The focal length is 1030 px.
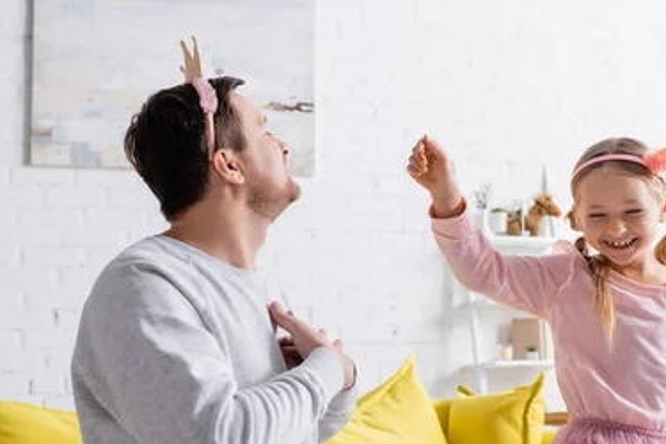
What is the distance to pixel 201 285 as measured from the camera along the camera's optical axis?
1.41 metres

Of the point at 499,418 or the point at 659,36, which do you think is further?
the point at 659,36

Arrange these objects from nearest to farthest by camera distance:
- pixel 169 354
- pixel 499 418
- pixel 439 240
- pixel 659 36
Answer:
pixel 169 354, pixel 439 240, pixel 499 418, pixel 659 36

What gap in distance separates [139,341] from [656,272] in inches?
47.6

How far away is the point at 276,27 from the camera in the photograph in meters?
4.52

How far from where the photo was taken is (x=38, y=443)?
8.32 feet

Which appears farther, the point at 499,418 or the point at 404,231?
the point at 404,231

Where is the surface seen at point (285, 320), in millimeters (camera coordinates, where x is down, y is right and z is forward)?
(145, -70, 1515)

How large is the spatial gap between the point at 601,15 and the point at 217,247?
12.8ft

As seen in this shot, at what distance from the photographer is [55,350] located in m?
4.13

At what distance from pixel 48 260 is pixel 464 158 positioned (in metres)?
1.87

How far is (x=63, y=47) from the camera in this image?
168 inches

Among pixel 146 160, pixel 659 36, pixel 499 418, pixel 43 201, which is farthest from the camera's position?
pixel 659 36

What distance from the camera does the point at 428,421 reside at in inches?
120

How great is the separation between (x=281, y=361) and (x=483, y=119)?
3422 mm

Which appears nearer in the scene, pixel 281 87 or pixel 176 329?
pixel 176 329

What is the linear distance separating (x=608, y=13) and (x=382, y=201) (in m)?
1.52

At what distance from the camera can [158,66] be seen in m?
4.38

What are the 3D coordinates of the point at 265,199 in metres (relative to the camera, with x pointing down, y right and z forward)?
(-0.03, -0.10, 1.62)

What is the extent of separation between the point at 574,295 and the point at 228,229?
0.77 meters

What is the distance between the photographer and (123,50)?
433 centimetres

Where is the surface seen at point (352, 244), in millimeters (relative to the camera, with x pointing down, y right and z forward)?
(98, 86, 4521)

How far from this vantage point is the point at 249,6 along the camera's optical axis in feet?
14.8
